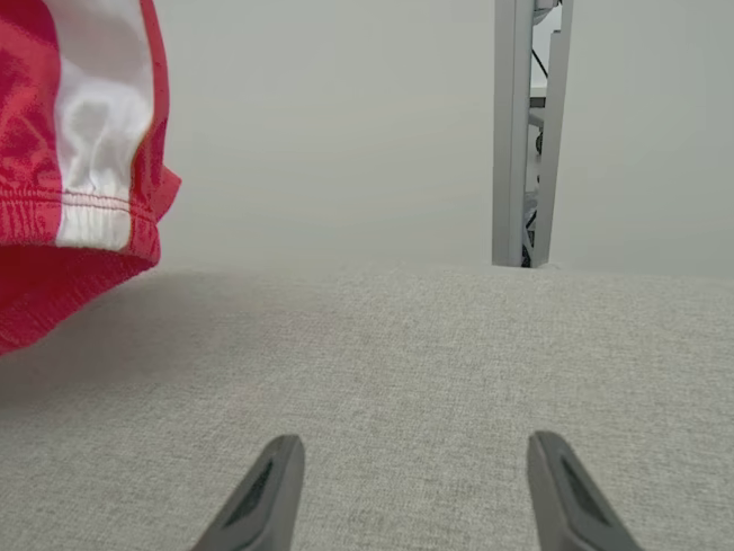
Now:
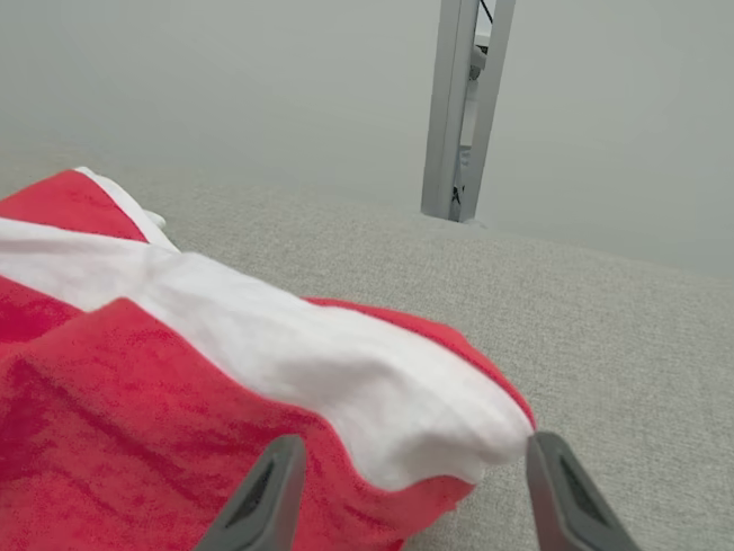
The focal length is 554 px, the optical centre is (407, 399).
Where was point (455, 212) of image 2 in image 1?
[526, 260]
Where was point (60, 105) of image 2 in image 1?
hidden
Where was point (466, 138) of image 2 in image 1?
[531, 189]
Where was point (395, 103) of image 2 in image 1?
[457, 165]
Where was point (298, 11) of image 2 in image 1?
[353, 95]
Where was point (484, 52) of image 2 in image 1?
[542, 105]
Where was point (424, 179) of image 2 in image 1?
[493, 236]
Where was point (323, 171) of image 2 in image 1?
[390, 242]
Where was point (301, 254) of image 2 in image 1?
[422, 332]
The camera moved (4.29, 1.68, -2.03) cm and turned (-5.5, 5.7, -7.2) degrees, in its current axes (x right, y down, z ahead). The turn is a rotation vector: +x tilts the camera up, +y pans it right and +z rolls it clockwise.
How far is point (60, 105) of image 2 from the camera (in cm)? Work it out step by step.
In image 1: hidden, so can't triangulate
Depth ≈ 66.1 cm
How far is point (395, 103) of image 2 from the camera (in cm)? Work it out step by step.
In image 1: (457, 165)
Lens distortion: small
Without the rotation = (457, 165) rotated by (5.5, -5.7, 7.2) degrees = (436, 107)
Parallax in x = 436 − 395 = 41 px
Pixels from centre = 436 − 407 = 29 px
Depth = (focal length × move right − pixels from centre × move ahead) ÷ parallax = (554 × 4.29 − 29 × (-2.03)) ÷ 41 = (2376.66 − (-58.87)) ÷ 41 = 2435.53 ÷ 41 = 59.4 cm
